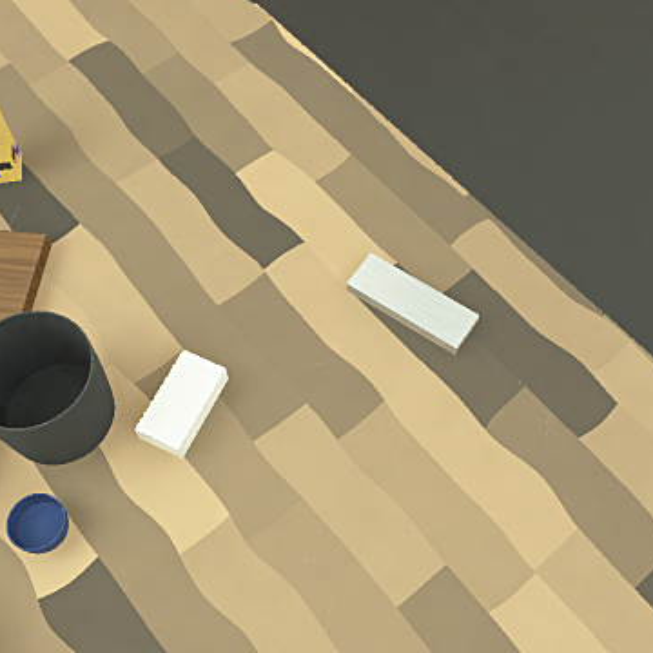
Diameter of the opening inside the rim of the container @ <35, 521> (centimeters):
3.6 cm
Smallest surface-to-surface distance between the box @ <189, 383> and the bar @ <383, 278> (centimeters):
11.7 cm
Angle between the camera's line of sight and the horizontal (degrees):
62°
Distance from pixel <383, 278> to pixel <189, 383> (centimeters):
17.1 cm
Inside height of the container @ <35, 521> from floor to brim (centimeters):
1.4 cm
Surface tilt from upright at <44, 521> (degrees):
90°
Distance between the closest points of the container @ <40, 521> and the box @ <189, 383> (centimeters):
6.8 cm
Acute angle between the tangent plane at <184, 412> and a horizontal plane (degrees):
1°
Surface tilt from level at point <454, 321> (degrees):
0°
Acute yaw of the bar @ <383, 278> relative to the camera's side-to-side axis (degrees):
35°
